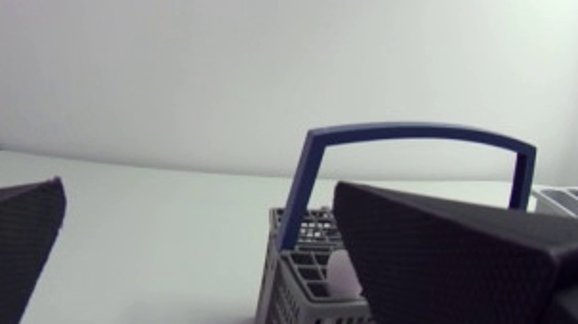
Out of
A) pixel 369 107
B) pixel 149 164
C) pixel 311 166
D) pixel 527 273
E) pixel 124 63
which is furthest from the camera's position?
pixel 369 107

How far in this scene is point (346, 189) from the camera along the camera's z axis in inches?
4.70

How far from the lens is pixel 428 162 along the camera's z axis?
0.943 meters

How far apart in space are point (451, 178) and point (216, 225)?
61.3 cm

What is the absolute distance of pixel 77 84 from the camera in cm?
71.1

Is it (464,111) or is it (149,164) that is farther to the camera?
(464,111)

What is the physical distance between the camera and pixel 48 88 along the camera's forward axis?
700mm

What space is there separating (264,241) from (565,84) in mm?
948

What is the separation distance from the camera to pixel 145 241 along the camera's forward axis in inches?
20.29

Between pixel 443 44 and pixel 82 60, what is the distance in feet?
2.393

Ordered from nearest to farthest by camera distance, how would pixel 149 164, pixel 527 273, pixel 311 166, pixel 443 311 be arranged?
pixel 527 273, pixel 443 311, pixel 311 166, pixel 149 164

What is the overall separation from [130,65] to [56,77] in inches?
5.71

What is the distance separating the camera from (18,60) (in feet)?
2.191

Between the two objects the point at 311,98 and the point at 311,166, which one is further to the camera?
the point at 311,98

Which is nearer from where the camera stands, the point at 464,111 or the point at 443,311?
the point at 443,311

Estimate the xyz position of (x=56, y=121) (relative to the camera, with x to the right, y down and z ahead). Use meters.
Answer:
(-0.432, -0.066, 0.722)

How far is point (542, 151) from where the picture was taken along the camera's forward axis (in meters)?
1.040

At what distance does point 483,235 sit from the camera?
2.61 inches

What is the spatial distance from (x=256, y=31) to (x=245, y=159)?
0.244 m

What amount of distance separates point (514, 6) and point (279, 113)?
0.623m

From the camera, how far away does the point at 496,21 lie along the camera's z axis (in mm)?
884

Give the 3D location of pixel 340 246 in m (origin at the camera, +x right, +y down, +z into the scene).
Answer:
(0.039, 0.063, 0.316)

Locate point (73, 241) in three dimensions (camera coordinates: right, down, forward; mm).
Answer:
(-254, 105, 473)
